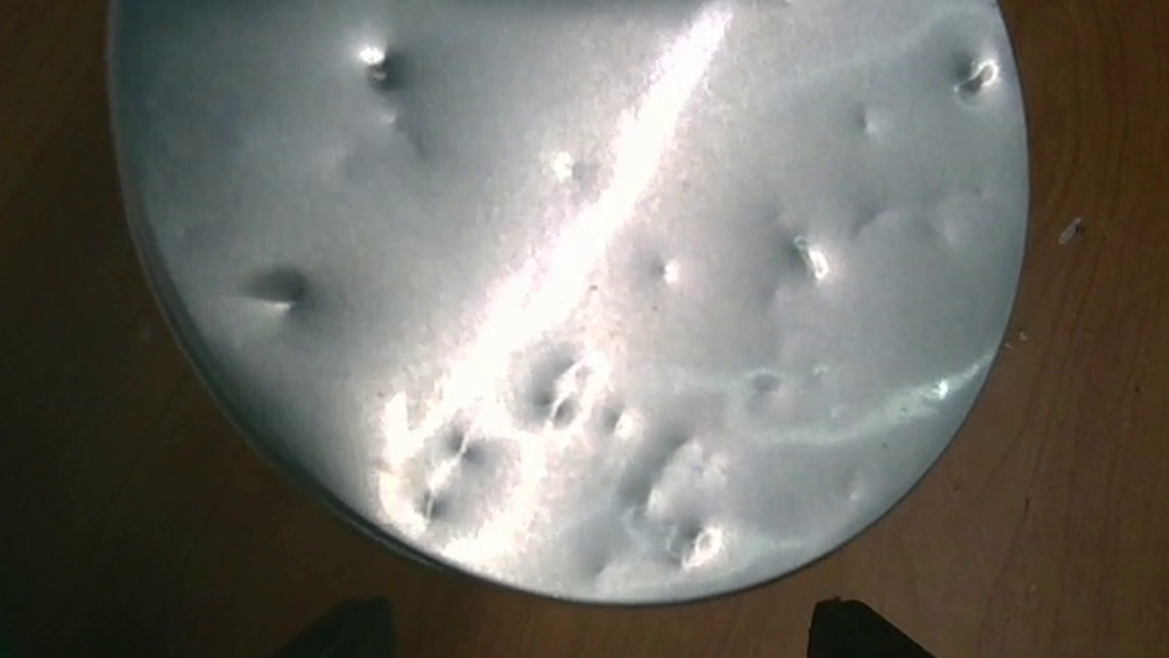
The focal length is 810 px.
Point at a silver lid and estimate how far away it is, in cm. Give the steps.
Location: (578, 201)
Endpoints: (135, 231), (1023, 231)
Size in the image = 1023 - 135 = 888 px
Physical size ≈ 8.3 cm
Distance from the camera = focal length * physical size / size in the image = 810 * 8.3 / 888 = 7.6 cm
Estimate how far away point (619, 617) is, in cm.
17.6
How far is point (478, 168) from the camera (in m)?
0.072
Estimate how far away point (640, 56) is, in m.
0.076
